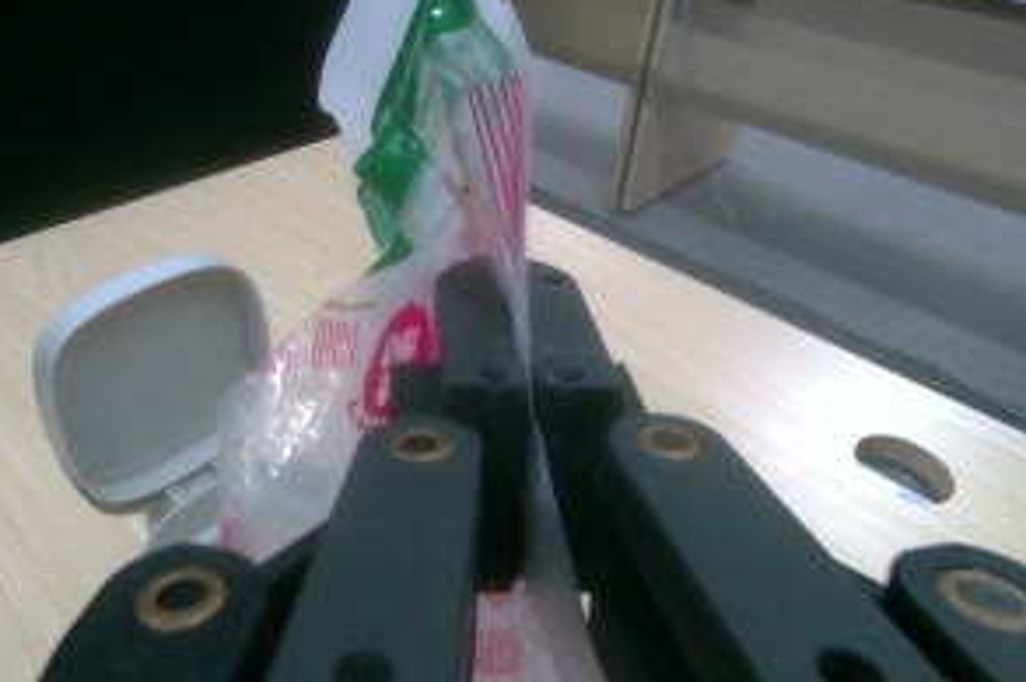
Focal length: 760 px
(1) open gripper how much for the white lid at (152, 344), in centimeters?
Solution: 7.4 cm
